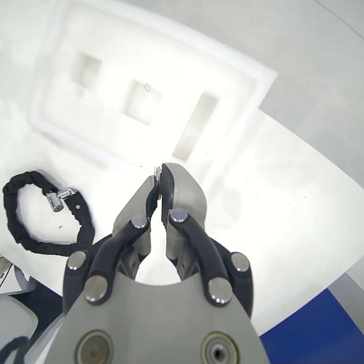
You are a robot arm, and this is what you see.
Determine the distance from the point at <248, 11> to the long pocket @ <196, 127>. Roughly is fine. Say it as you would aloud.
eight hundred seventy-three millimetres

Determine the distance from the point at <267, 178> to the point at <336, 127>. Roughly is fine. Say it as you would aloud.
eight hundred forty-six millimetres

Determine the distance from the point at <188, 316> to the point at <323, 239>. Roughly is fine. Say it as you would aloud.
three hundred sixty-nine millimetres

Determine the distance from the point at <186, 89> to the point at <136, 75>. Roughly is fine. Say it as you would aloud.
seventy-one millimetres

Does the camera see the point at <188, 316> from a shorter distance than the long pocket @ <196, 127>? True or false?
true

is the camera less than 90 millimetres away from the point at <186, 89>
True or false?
false

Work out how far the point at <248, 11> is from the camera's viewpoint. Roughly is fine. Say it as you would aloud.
six hundred seventy-six millimetres

